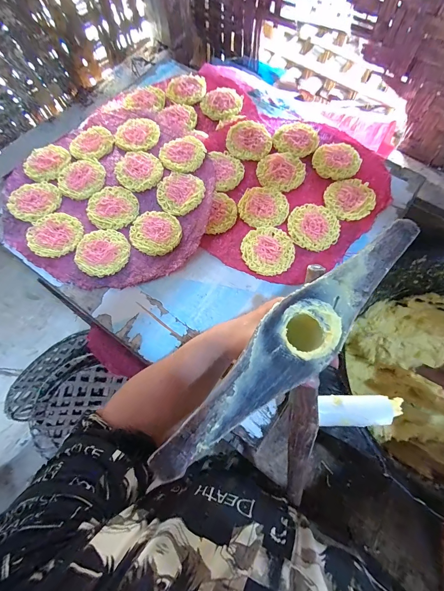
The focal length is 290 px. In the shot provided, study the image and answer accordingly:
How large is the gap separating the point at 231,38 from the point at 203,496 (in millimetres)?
1009

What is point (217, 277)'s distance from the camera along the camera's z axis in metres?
0.434

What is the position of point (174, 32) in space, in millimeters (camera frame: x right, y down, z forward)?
(-123, -682, 754)

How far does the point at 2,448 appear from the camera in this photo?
1067 mm

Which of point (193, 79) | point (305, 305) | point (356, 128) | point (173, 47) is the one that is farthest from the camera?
point (173, 47)

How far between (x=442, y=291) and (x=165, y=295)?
55.2 cm

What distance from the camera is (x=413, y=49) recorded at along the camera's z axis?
22.24 inches

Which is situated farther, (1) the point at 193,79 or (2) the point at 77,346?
(2) the point at 77,346

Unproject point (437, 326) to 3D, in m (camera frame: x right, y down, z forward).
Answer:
(0.455, 0.065, 0.618)

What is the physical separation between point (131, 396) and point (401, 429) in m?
0.439

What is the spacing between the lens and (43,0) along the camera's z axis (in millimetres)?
591

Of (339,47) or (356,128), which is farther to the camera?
(339,47)

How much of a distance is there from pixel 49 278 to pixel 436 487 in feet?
2.205

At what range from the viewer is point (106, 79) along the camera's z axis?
0.753 metres

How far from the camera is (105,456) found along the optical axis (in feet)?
0.927

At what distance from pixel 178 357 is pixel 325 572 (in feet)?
0.726

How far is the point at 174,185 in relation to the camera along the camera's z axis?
18.90 inches

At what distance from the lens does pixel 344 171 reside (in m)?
0.499

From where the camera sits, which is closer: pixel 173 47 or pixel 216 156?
pixel 216 156

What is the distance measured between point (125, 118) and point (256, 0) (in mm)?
460

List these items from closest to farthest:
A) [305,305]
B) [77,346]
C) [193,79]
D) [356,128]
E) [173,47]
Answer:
[305,305], [193,79], [356,128], [173,47], [77,346]

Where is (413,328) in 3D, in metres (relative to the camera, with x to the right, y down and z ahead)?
(0.398, 0.069, 0.610)

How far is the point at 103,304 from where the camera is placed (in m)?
0.417
